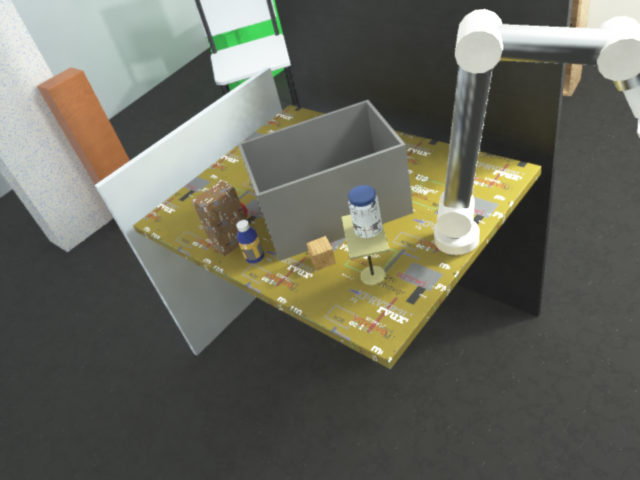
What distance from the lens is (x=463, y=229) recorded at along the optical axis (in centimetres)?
129.5

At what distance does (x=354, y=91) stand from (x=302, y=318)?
918mm

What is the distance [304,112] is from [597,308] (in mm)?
1271

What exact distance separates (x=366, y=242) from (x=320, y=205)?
0.208m

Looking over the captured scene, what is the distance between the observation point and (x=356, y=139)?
159.7 cm

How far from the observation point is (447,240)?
4.401ft

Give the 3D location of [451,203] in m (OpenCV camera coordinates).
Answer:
(0.300, -0.083, 1.271)

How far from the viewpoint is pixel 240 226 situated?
55.35 inches

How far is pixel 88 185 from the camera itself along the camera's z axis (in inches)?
112.46

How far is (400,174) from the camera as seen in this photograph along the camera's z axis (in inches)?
55.01

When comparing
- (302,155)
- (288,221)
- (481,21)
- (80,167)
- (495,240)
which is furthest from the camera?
(80,167)

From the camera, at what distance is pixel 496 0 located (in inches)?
54.27

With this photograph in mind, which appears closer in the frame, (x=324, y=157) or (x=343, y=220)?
(x=343, y=220)

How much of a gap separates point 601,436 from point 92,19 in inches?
145.55

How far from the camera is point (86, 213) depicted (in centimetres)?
289.8

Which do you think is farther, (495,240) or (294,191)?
(495,240)

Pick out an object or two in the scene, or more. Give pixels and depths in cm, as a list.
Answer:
- box [220, 216]: 144.8 cm
- bottle [249, 242]: 142.1 cm

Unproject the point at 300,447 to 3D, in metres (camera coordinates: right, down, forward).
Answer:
(-0.065, 0.687, 1.840)
